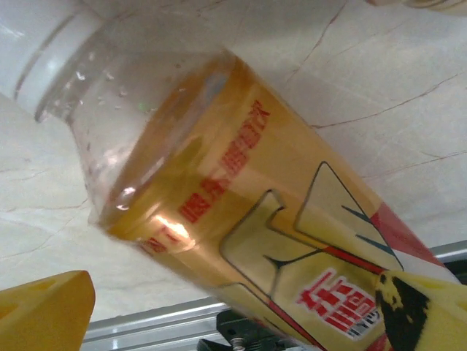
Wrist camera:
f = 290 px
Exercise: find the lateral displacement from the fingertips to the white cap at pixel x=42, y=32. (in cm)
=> Left 6.5 cm.
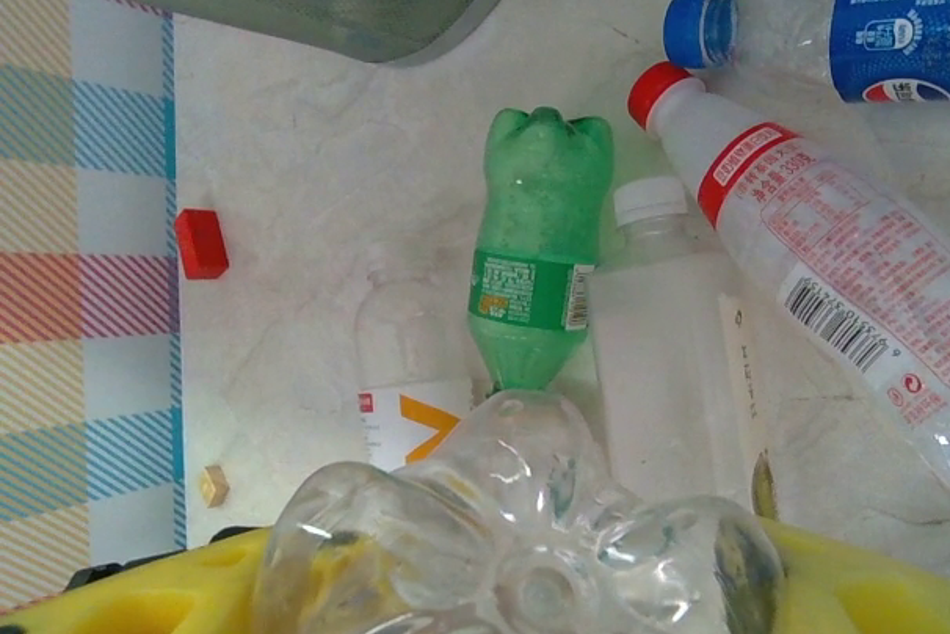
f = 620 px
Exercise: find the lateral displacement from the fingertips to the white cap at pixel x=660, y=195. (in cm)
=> Right 6.7 cm.
